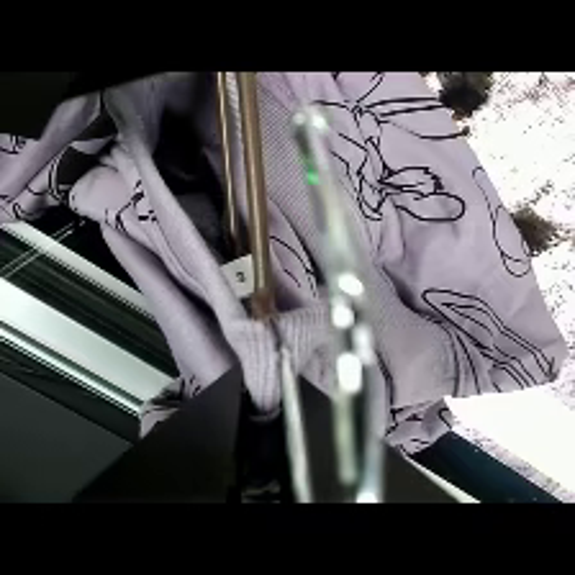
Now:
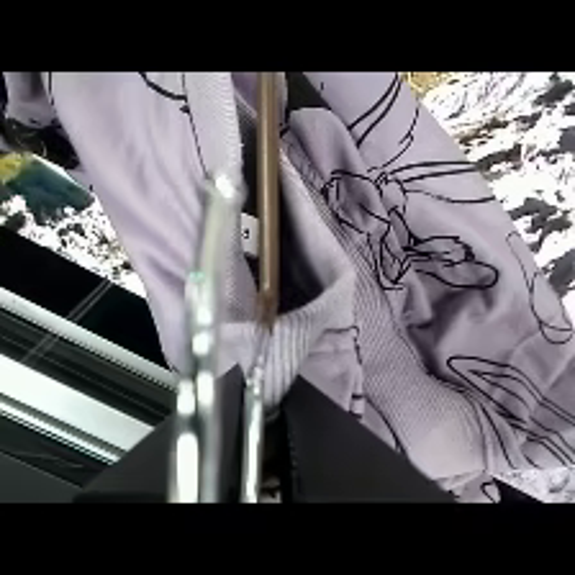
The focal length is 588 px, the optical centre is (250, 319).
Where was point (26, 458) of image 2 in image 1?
[0, 371]
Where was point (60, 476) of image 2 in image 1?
[32, 391]
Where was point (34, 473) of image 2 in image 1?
[7, 386]
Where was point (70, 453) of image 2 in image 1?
[43, 371]
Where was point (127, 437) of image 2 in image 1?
[101, 361]
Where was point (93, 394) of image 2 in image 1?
[71, 315]
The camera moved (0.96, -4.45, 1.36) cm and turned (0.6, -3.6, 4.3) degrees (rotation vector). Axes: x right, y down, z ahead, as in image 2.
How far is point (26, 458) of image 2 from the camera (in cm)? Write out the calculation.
Match in image 1: (0, 371)
Lens distortion: small
With the camera's turn undone = (0, 371) rotated by (-0.6, 3.6, -4.3) degrees = (47, 393)
Shift in y = 393 - 458 = -65 px
Pixels from centre = 393 - 319 = 74 px
Depth = (focal length * move down - pixels from centre * move ahead) / shift = (588 * (-4.45) - 74 * 1.36) / (-65) = (-2616.6 - 100.64) / (-65) = -2717.24 / (-65) = 41.8 cm
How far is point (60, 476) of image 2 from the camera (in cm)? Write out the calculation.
Match in image 1: (32, 391)
Lens distortion: small
With the camera's turn undone = (32, 391) rotated by (-0.6, 3.6, -4.3) degrees = (79, 410)
Shift in y = 410 - 476 = -66 px
Pixels from centre = 410 - 319 = 91 px
Depth = (focal length * move down - pixels from centre * move ahead) / shift = (588 * (-4.45) - 91 * 1.36) / (-66) = (-2616.6 - 123.76) / (-66) = -2740.36 / (-66) = 41.5 cm
